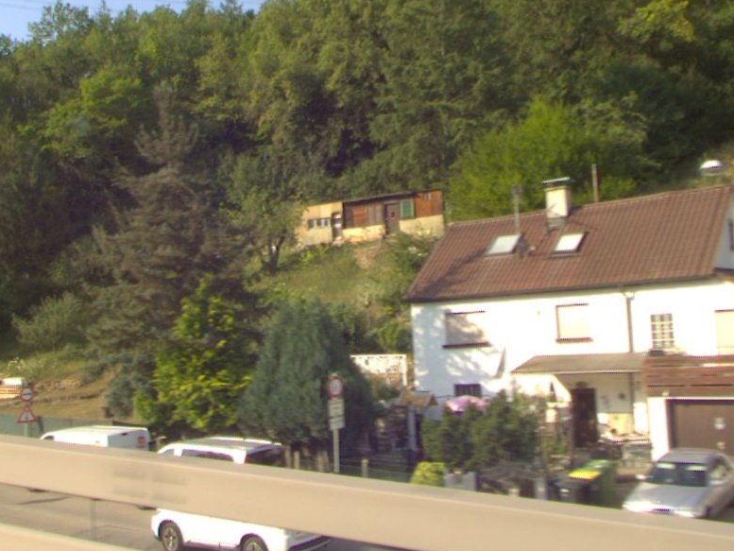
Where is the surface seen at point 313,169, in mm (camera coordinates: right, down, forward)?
(-4349, -8038, 73204)

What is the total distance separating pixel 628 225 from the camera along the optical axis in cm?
3246

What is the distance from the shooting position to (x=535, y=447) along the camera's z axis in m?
29.8

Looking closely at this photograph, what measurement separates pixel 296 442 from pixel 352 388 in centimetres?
242

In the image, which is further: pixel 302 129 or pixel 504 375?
pixel 302 129

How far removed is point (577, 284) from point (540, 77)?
31006 mm

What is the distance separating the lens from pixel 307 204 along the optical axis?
57951mm

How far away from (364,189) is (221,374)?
1575 inches

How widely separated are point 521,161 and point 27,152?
36946 mm

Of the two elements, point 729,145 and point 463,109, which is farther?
point 729,145

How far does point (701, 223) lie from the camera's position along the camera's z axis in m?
30.6

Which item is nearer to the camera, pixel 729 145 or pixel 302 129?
pixel 729 145

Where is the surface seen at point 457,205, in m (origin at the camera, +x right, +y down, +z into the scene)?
(4.24, -3.24, 44.94)

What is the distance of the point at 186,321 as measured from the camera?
29.3 m

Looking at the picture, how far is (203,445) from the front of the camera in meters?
24.9

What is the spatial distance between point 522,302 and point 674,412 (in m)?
7.00

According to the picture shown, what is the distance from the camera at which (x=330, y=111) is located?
7042 centimetres

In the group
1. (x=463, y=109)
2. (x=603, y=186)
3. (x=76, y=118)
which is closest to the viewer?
(x=603, y=186)

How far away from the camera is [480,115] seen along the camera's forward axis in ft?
174

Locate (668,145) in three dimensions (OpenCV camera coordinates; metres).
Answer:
(17.59, -7.39, 56.37)

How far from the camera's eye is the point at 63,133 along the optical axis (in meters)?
67.5

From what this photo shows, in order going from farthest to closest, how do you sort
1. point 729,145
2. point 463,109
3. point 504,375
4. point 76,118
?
point 76,118, point 729,145, point 463,109, point 504,375

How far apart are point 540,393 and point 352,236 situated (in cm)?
3360
